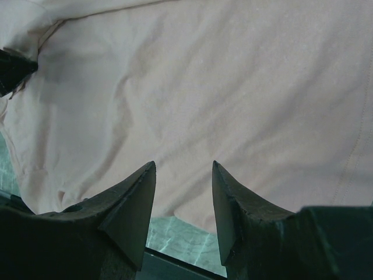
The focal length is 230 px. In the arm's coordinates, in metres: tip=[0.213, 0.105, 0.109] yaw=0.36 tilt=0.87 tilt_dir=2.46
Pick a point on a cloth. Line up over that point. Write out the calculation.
Cloth: pixel (204, 88)
Spot straight below the gripper: (237, 143)
Error right in the image ≈ -0.037 m
Error up in the image ≈ 0.057 m
Image right, in the arm's axes = (cos(yaw), sin(yaw)) = (cos(0.36), sin(0.36)) = (0.936, 0.352)
Image up, in the arm's axes = (-sin(yaw), cos(yaw)) = (-0.352, 0.936)
Move = error right × image right + error up × image up = -0.037 × (0.936, 0.352) + 0.057 × (-0.352, 0.936) = (-0.055, 0.040) m
New position = tip + move = (0.213, 0.105) + (-0.055, 0.040) = (0.158, 0.145) m
Length of the move = √((-0.055)² + 0.040²) = 0.068 m
Lined up before the move (within 0.02 m)? 0.068 ≥ 0.02, so no
